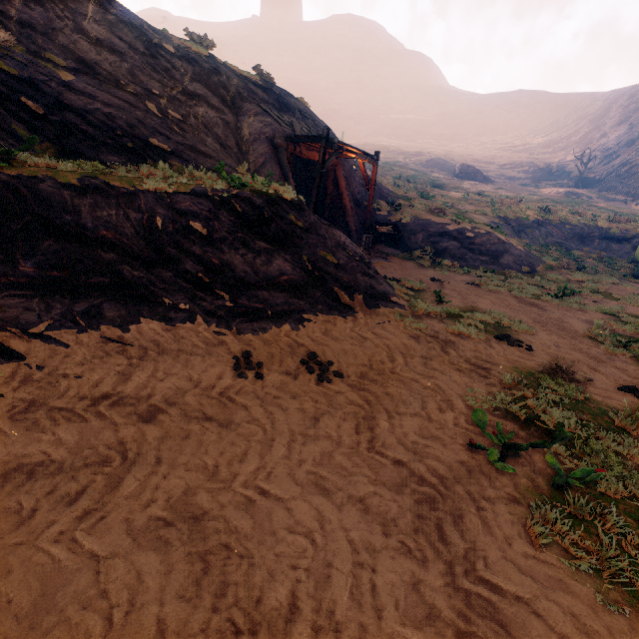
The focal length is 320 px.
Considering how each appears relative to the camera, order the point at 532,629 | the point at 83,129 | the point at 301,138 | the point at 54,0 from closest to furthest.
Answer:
the point at 532,629
the point at 83,129
the point at 54,0
the point at 301,138

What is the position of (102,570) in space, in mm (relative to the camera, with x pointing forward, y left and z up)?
(2223, 1511, -1747)

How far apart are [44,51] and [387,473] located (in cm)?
1325

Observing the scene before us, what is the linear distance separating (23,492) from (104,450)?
1.99 feet

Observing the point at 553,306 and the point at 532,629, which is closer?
the point at 532,629

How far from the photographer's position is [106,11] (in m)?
10.8

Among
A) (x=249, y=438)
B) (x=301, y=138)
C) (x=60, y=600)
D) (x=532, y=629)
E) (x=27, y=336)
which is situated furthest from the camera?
(x=301, y=138)

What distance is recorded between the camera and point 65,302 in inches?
176

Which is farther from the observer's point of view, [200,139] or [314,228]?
[200,139]

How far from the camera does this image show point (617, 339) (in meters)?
8.04

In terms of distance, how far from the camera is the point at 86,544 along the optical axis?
235 cm

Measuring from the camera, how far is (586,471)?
3375mm

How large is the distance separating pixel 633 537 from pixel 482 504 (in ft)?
4.51

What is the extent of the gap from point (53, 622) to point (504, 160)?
88.0 metres

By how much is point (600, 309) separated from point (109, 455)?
15.2m

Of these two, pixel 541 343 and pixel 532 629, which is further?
pixel 541 343

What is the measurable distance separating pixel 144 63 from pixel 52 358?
12013 millimetres

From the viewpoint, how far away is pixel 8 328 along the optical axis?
388 centimetres

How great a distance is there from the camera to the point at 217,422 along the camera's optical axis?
3.72 m

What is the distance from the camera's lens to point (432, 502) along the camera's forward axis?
3082mm

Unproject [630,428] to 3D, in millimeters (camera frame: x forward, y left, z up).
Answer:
(4602, -4479, -1575)

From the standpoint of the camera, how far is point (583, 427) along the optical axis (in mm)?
4594

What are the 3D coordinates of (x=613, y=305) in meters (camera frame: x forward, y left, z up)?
(12.90, -11.87, 0.58)
